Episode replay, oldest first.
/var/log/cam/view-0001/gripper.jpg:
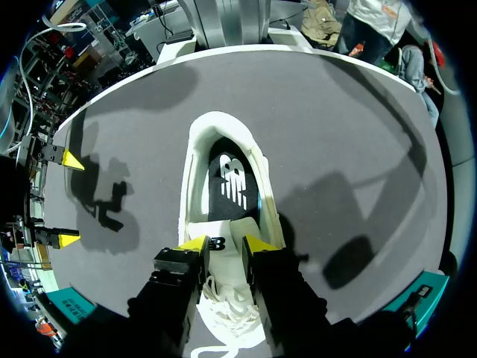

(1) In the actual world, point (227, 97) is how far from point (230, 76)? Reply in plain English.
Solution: Measured point to point, point (227, 97) and point (230, 76) are 0.056 m apart.
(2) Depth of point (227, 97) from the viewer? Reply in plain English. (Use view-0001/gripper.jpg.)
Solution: In camera coordinates, point (227, 97) has a depth of 0.245 m.
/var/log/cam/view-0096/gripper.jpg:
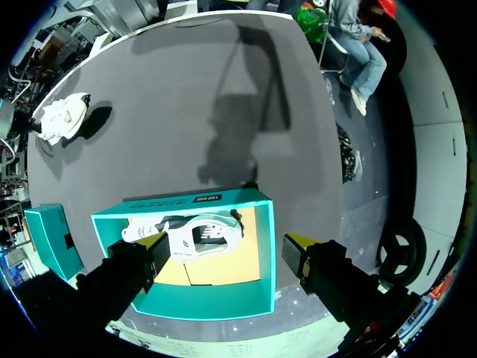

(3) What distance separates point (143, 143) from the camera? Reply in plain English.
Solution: Point (143, 143) is at a depth of 0.358 m.
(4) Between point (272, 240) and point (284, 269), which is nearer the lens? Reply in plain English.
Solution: Between point (284, 269) and point (272, 240), the one more in the foreground is point (272, 240).
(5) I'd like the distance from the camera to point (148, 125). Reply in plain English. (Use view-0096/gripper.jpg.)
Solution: The camera sees point (148, 125) at a depth of 0.355 m.
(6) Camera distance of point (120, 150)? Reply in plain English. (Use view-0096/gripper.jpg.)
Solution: Point (120, 150) lies at roughly 0.355 m from the camera.
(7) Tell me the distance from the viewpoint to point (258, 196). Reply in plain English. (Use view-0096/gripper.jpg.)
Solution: Relative to the camera, point (258, 196) sits at a depth of 0.279 m.
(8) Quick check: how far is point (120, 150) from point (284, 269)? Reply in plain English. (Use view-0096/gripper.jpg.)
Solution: Point (284, 269) lies at a distance from point (120, 150) of about 0.590 m.
